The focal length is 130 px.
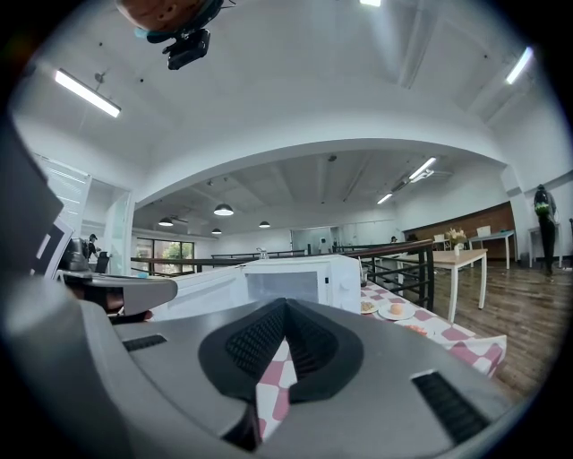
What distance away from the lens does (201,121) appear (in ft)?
5.189

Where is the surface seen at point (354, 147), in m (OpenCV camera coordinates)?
(0.731, -0.880, 1.251)

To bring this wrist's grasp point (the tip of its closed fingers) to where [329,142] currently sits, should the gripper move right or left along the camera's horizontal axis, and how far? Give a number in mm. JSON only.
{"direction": "right", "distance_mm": 437}

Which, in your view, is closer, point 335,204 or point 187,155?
point 187,155

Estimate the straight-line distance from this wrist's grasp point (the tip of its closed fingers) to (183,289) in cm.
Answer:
26.4

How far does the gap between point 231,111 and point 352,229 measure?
13.283ft

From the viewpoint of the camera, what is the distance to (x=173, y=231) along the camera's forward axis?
422.7 cm

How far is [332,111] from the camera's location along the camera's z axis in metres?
1.211

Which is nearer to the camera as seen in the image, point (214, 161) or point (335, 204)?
point (214, 161)

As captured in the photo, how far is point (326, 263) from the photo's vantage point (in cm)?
44.8

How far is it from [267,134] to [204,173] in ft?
3.079

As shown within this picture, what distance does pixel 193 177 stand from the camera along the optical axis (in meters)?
1.608

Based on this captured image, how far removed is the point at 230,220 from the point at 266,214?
53.63 inches

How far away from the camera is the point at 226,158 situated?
1.435 meters

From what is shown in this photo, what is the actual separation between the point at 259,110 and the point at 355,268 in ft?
6.502

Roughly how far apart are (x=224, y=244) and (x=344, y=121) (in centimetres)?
472.6

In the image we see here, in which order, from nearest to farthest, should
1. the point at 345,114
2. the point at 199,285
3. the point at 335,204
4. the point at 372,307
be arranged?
the point at 199,285, the point at 372,307, the point at 345,114, the point at 335,204

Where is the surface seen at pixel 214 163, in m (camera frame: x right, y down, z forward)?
(-0.890, -0.809, 1.472)

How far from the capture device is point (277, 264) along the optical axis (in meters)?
0.478

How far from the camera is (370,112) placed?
44.12 inches

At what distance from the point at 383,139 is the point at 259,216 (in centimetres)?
394.9

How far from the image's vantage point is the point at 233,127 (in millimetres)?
1451

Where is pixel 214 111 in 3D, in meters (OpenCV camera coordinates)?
(-1.089, -1.772, 1.530)

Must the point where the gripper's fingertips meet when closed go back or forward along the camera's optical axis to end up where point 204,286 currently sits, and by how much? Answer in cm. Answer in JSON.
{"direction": "forward", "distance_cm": 19.6}

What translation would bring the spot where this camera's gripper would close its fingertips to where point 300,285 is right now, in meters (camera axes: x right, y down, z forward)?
(0.072, 0.219, 0.527)

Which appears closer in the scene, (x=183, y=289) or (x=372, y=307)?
(x=183, y=289)

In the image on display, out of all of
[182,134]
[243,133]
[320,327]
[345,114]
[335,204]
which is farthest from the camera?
[335,204]
